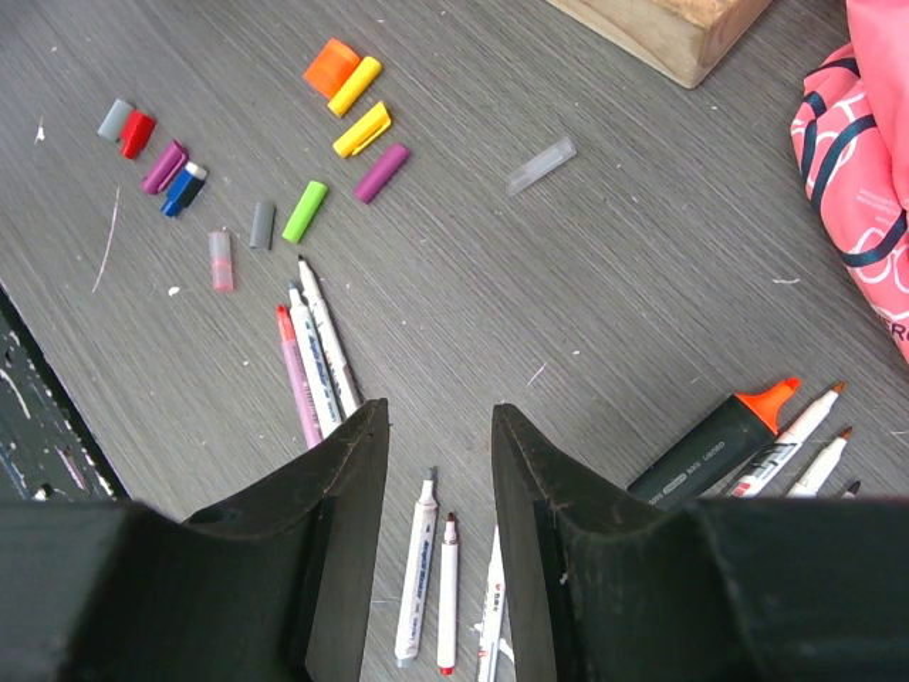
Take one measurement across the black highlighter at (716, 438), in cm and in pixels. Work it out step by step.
Actual size ≈ 2.6 cm
Opposite edges: (702, 422), (739, 464)
Size in pixels = sqrt((739 - 702)^2 + (464 - 422)^2) = 56 px
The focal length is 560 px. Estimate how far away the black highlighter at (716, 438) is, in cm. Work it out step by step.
Depth = focal length * actual size / size in pixels = 560 * 2.6 / 56 = 26.0 cm
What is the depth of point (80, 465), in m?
0.396
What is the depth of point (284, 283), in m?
0.363
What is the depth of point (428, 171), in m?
0.343
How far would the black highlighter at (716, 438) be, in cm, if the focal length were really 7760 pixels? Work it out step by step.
Depth = focal length * actual size / size in pixels = 7760 * 2.6 / 56 = 360.3 cm
